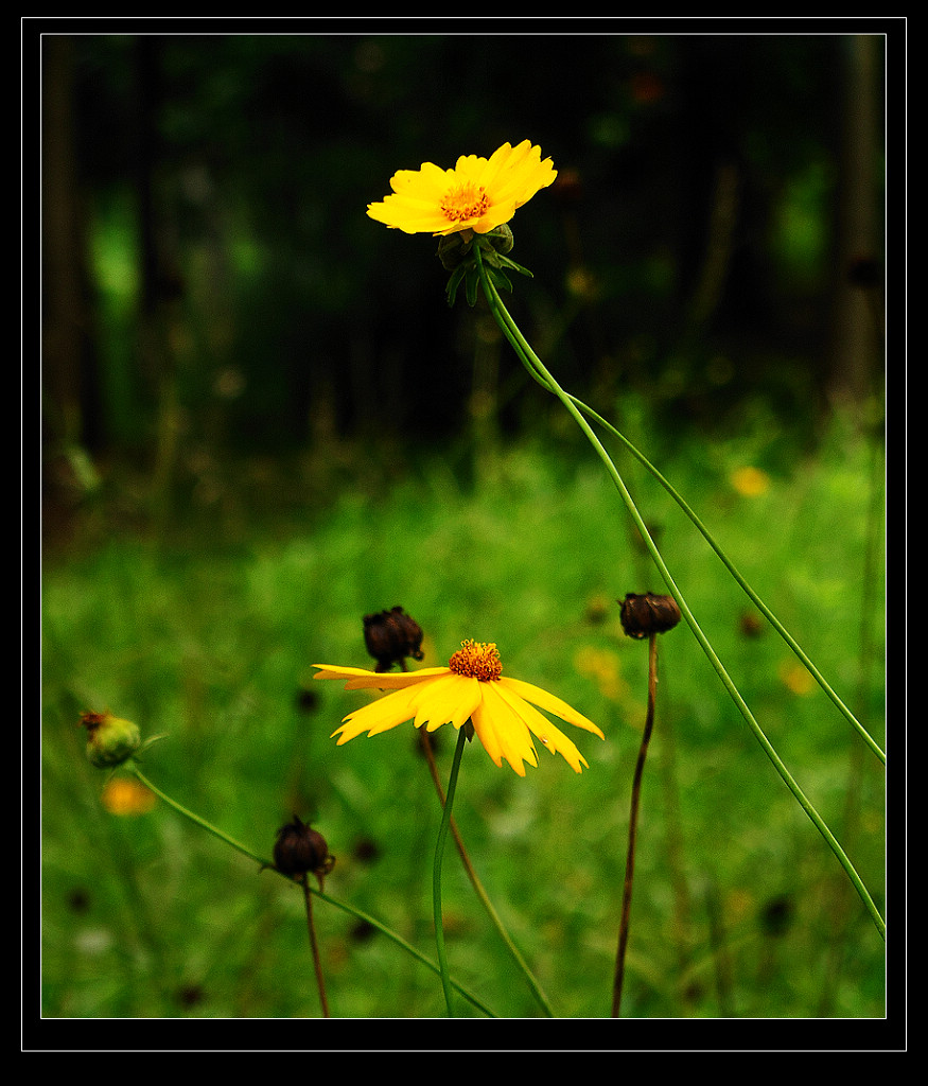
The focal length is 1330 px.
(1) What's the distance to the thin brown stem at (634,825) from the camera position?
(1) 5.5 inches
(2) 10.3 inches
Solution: 2
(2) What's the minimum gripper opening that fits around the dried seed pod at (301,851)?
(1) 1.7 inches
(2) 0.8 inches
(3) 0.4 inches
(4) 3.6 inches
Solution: 3
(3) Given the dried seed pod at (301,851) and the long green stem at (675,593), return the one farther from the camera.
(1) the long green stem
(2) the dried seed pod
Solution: 2
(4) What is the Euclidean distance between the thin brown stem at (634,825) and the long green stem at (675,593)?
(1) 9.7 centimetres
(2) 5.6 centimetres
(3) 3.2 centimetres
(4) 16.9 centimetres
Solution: 2
